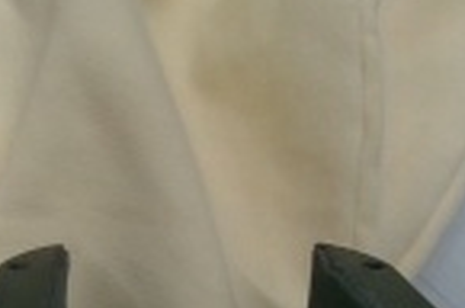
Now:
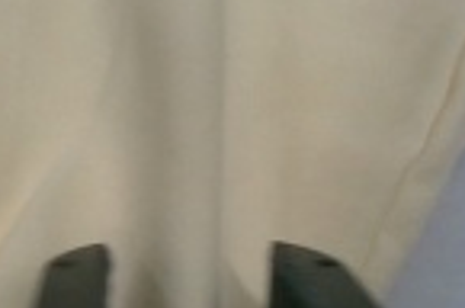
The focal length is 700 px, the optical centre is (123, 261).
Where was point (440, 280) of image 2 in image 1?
out of view
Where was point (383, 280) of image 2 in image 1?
out of view
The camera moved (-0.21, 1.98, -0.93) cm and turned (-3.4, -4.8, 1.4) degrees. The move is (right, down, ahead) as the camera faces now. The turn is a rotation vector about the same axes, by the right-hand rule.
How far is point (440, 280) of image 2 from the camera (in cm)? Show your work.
Same point in image 1: out of view, so can't triangulate
Depth: about 14.1 cm
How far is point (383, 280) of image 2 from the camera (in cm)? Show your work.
Same point in image 1: out of view, so can't triangulate
Depth: about 12.8 cm
